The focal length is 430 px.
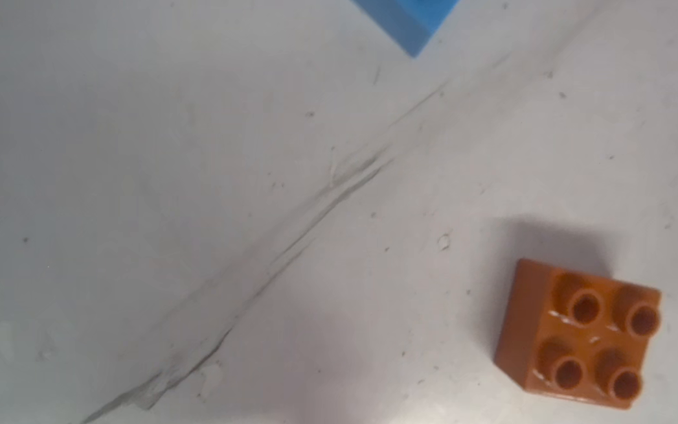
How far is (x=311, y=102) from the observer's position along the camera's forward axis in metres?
0.12

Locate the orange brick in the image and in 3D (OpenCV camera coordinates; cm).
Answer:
(578, 335), at (6.2, 3.0, 10.8)

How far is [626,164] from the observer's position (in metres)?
0.13

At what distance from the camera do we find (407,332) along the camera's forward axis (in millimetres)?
125

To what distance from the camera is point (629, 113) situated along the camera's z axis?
12.6 cm

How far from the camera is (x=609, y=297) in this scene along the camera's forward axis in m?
0.11

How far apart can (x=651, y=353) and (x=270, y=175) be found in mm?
127

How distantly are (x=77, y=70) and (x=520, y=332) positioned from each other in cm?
13.2

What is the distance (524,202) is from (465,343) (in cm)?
4.2

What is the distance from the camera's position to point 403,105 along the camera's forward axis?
12.3 cm

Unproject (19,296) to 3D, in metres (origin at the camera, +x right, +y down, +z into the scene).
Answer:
(-0.085, 0.022, 0.119)

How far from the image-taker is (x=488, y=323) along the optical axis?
126 millimetres

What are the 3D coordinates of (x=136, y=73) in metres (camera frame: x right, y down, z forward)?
(-0.052, -0.032, 0.120)

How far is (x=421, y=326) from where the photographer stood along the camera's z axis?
0.409ft

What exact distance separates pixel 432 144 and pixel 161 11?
7.7 centimetres

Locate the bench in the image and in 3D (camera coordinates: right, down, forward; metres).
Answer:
(14, 154), at (-0.083, -0.013, 0.119)
